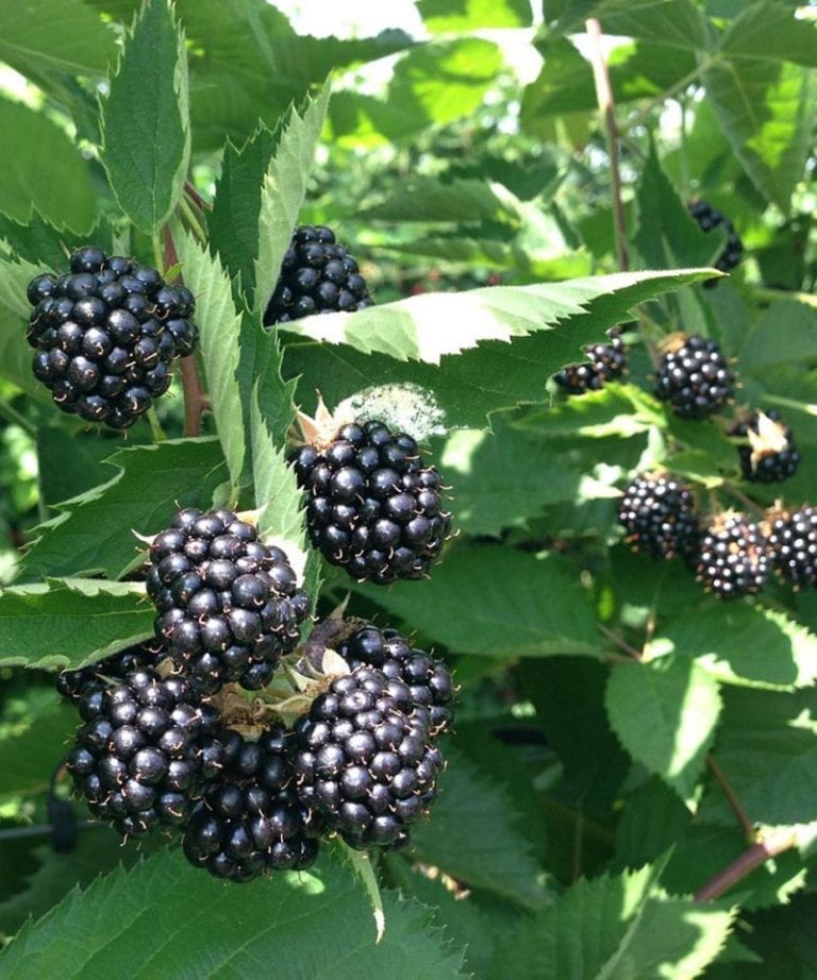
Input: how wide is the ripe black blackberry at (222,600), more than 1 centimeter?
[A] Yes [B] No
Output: A
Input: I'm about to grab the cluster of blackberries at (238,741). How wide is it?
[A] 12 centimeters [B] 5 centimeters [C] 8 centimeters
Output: B
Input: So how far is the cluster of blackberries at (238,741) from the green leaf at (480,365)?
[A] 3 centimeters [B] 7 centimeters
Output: B
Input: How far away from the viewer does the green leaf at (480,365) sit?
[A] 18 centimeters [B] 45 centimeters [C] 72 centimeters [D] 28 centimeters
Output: D
